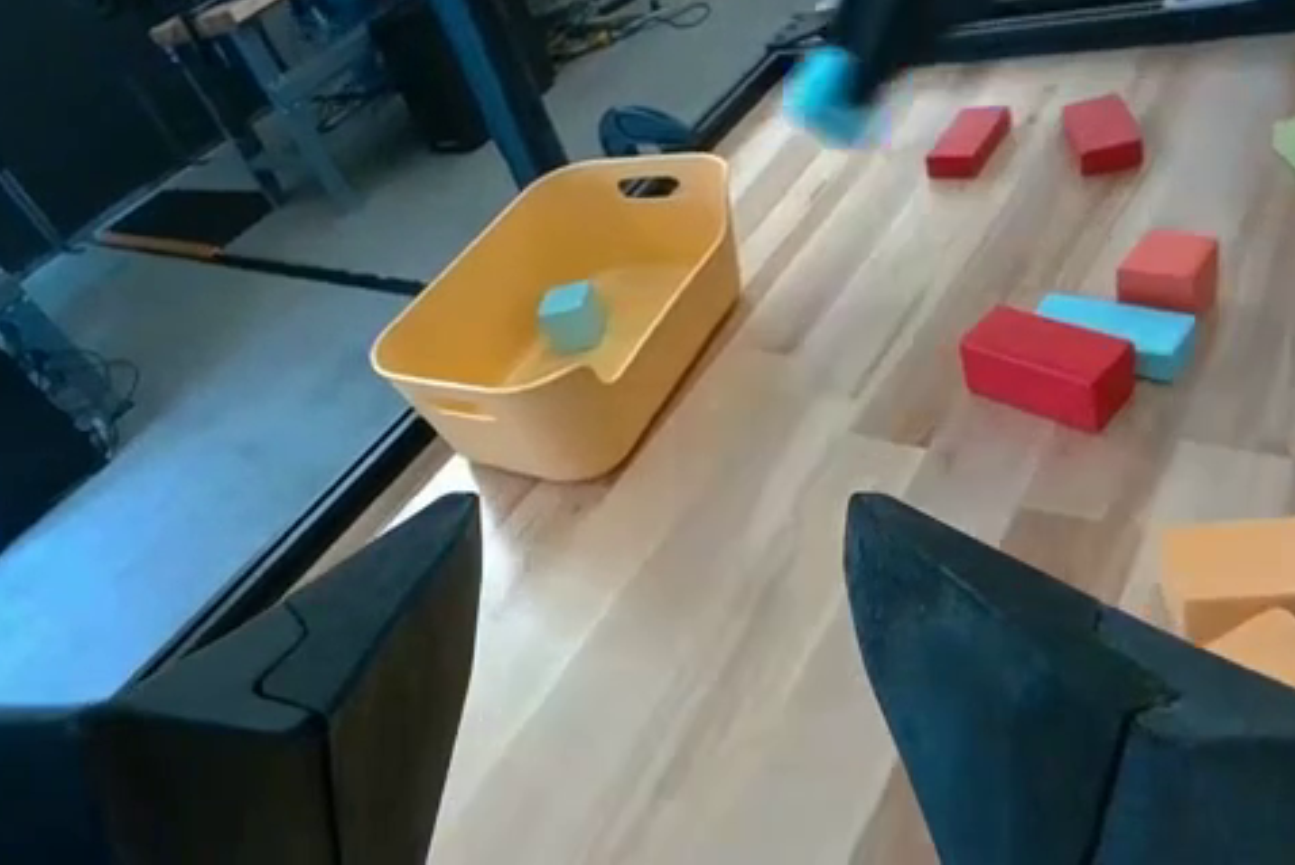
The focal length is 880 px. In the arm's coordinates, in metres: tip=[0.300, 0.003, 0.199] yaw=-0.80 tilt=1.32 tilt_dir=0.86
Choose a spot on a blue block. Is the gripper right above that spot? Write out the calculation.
Blue block: at (1163, 332)
Going straight down, the gripper lands: below the picture
Offset right in the picture ≈ 0.170 m
Offset up in the picture ≈ 0.227 m
Picture right, in the arm's axes = (cos(yaw), sin(yaw)) = (cos(-0.80), sin(-0.80)) = (0.697, -0.717)
Picture up, in the arm's axes = (-sin(yaw), cos(yaw)) = (0.717, 0.697)
Move = offset right × picture right + offset up × picture up = 0.170 × (0.697, -0.717) + 0.227 × (0.717, 0.697) = (0.281, 0.036) m
Goal = tip + move = (0.300, 0.003) + (0.281, 0.036) = (0.581, 0.039) m
Length of the move = √(0.281² + 0.036²) = 0.283 m
Lined up (within 0.02 m)? 0.283 ≥ 0.02, so no
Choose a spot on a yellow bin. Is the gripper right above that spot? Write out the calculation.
Yellow bin: at (543, 413)
Going straight down, the gripper lands: below the picture
Offset right in the picture ≈ -0.091 m
Offset up in the picture ≈ 0.249 m
Picture right, in the arm's axes = (cos(yaw), sin(yaw)) = (cos(-0.80), sin(-0.80)) = (0.697, -0.717)
Picture up, in the arm's axes = (-sin(yaw), cos(yaw)) = (0.717, 0.697)
Move = offset right × picture right + offset up × picture up = -0.091 × (0.697, -0.717) + 0.249 × (0.717, 0.697) = (0.115, 0.239) m
Goal = tip + move = (0.300, 0.003) + (0.115, 0.239) = (0.415, 0.242) m
Length of the move = √(0.115² + 0.239²) = 0.265 m
Lined up (within 0.02 m)? 0.265 ≥ 0.02, so no
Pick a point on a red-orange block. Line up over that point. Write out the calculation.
Red-orange block: at (1169, 272)
Going straight down, the gripper lands: below the picture
Offset right in the picture ≈ 0.182 m
Offset up in the picture ≈ 0.248 m
Picture right, in the arm's axes = (cos(yaw), sin(yaw)) = (cos(-0.80), sin(-0.80)) = (0.697, -0.717)
Picture up, in the arm's axes = (-sin(yaw), cos(yaw)) = (0.717, 0.697)
Move = offset right × picture right + offset up × picture up = 0.182 × (0.697, -0.717) + 0.248 × (0.717, 0.697) = (0.305, 0.042) m
Goal = tip + move = (0.300, 0.003) + (0.305, 0.042) = (0.605, 0.045) m
Length of the move = √(0.305² + 0.042²) = 0.308 m
Lined up before moving (within 0.02 m)? 0.308 ≥ 0.02, so no
